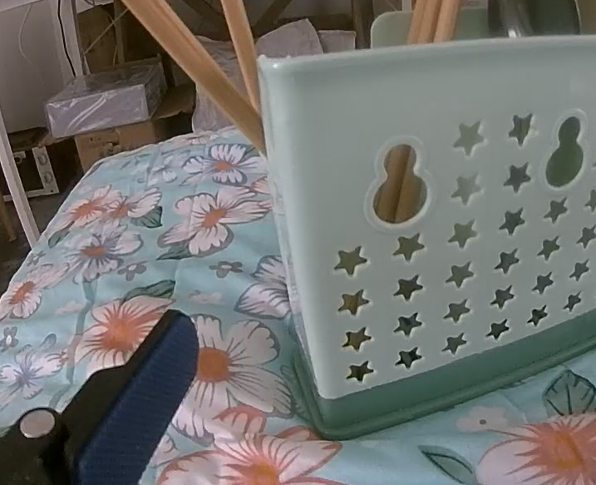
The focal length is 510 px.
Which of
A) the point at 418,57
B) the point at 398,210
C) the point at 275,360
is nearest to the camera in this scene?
the point at 418,57

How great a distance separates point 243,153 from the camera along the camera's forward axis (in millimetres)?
396

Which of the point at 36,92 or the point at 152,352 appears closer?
the point at 152,352

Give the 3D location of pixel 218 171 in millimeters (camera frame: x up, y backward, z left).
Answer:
(51, -378, 61)

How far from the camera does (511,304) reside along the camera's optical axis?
0.572ft

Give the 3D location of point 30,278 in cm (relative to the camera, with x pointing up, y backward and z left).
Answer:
(-2.9, -31.4, 18.4)

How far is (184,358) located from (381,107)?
0.076 meters

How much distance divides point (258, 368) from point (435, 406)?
74mm

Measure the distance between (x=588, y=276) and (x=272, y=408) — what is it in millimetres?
135

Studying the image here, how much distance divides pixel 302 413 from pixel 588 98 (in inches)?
6.07

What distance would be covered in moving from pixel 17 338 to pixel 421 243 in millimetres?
228

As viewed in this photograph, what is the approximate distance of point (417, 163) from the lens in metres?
0.135

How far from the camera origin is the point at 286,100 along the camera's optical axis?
11.9 centimetres

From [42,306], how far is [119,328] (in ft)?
0.243

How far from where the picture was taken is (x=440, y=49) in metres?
0.118

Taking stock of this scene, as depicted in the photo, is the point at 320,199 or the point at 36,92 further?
the point at 36,92

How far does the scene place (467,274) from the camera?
0.162 m

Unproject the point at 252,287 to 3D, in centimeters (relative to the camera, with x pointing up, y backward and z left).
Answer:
(-2.3, -25.8, 2.3)

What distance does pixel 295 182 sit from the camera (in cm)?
13.2

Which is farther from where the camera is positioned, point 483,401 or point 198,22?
point 198,22

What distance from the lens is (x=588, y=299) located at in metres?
0.186

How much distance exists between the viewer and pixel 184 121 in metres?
1.410

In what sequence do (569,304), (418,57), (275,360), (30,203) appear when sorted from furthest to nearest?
1. (30,203)
2. (275,360)
3. (569,304)
4. (418,57)
